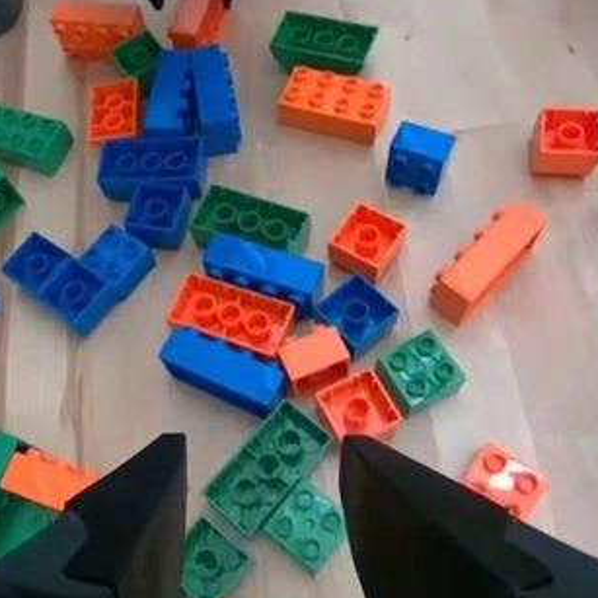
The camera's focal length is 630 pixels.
Does the orange brick at (336, 104) measure more than 7.5 centimetres in width? Reply YES or NO. NO.
The gripper's maximum opening is 9 centimetres. Is the small square blue block at (353, 306) too wide to go between the fingers? Reply YES or NO. NO.
Determine whether the orange brick at (336, 104) is down or up from the small square blue block at (353, 306) in the image. Up.
